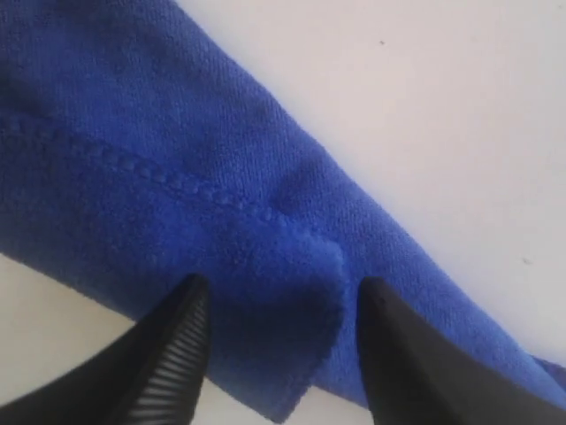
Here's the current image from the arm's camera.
lateral and vertical fingertip move to the blue cloth near x=154, y=167: 1.5 inches to the left / 1.4 inches up
forward reach from the gripper tips to the blue cloth near x=154, y=167: 0.9 inches
